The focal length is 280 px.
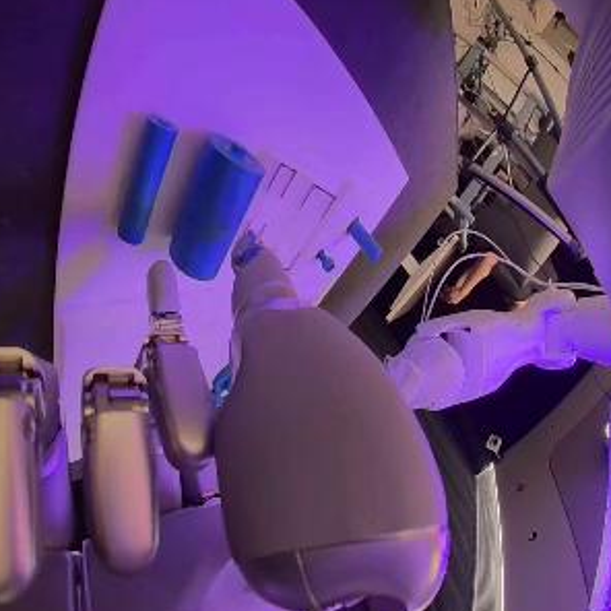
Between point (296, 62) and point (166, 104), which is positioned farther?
point (296, 62)

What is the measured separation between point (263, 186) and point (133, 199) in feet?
0.266

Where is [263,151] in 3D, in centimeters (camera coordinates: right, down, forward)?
(-2.2, -7.4, 16.0)

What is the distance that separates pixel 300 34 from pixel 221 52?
4.8cm

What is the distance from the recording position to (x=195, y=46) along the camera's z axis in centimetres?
9.3

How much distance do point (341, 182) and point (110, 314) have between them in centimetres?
20.8

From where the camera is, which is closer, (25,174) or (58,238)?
(25,174)

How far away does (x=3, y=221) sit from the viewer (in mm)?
68

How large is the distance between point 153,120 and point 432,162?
1.406ft

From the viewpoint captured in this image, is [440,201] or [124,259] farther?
[440,201]

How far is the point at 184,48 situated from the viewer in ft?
0.296

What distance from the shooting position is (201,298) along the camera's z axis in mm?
211

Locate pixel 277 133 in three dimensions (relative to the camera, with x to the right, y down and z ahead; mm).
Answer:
(-13, -83, 159)

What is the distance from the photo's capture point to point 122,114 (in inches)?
3.40

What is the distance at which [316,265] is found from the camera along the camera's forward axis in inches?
12.90

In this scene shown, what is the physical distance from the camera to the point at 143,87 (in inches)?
3.42

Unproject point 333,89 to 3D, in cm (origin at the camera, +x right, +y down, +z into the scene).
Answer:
(2.4, -11.3, 17.0)

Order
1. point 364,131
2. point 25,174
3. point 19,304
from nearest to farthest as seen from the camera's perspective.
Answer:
point 25,174 → point 19,304 → point 364,131

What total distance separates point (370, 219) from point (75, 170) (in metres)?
0.330

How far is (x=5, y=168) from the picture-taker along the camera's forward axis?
0.059 m

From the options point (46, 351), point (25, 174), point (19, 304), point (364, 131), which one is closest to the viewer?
point (25, 174)

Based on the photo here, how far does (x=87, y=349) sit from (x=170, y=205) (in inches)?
3.92

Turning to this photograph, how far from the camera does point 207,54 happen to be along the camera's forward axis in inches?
3.89
